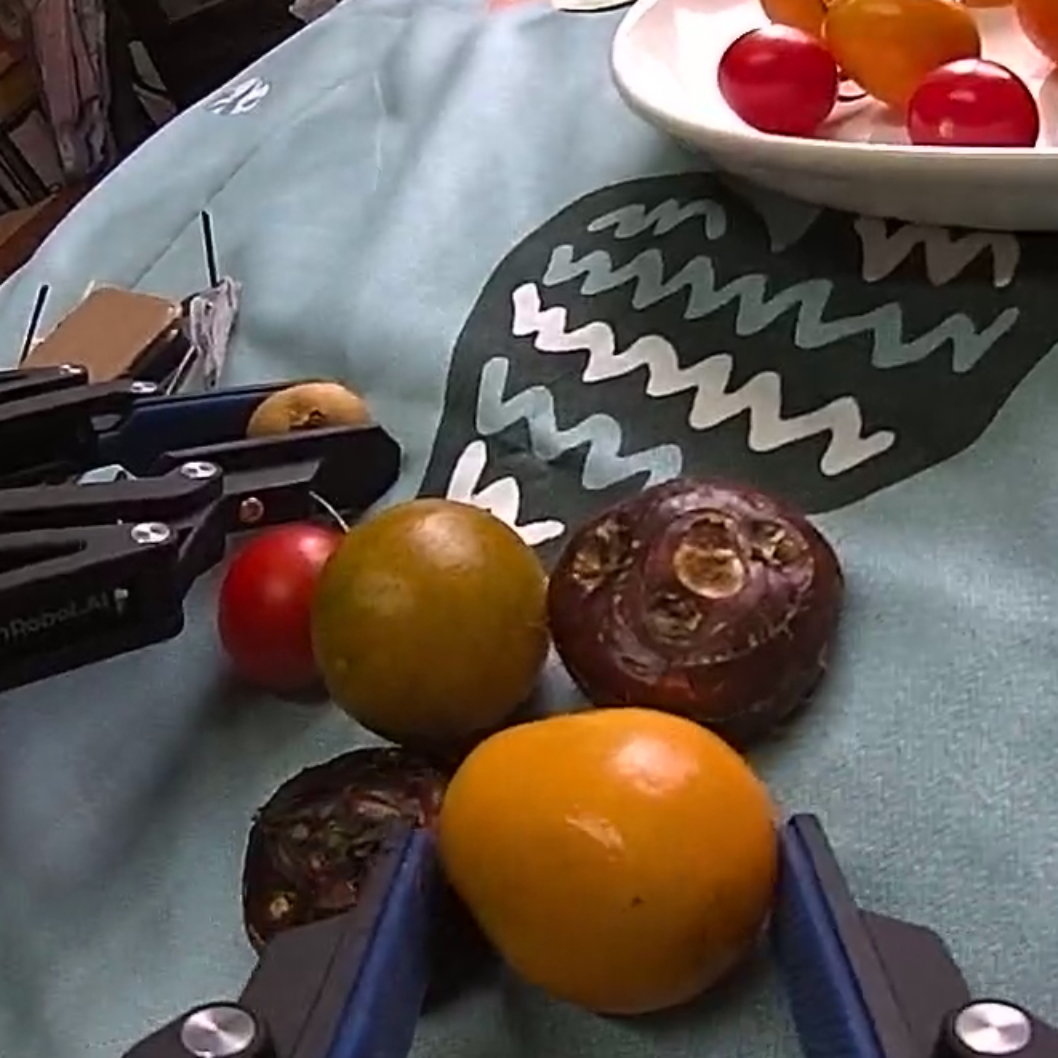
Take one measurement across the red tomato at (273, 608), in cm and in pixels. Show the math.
Physical size ≈ 3.1 cm
Edge pixels: (263, 691), (285, 524)
Apparent size = √((285 - 263)² + (691 - 524)²) = 168 px
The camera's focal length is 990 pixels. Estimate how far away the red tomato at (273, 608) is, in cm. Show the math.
Depth = focal length × physical size / apparent size = 990 × 3.1 / 168 = 18.3 cm
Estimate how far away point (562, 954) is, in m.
0.107
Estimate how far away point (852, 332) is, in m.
0.187
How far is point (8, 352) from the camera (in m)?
0.339
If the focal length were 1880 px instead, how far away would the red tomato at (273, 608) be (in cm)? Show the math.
Depth = focal length × physical size / apparent size = 1880 × 3.1 / 168 = 34.7 cm
